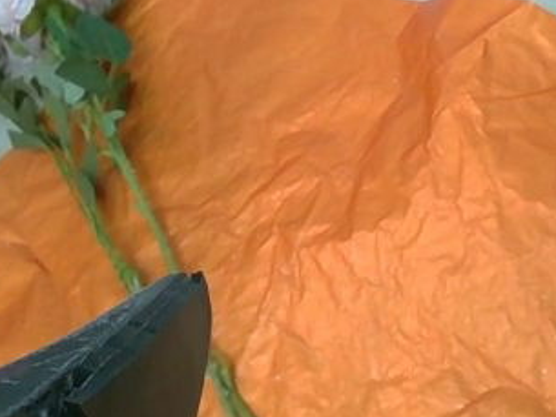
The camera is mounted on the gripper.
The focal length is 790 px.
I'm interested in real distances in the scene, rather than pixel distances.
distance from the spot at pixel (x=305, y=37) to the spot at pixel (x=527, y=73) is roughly 16.7 cm
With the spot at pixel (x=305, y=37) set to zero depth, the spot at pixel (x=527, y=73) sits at -11.9 cm.
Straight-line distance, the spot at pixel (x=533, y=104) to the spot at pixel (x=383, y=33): 12.6 cm.
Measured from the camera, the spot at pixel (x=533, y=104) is 38.8 cm away.
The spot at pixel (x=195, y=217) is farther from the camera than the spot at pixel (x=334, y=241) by 6.4 cm.
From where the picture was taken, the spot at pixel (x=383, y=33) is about 48.1 cm away.
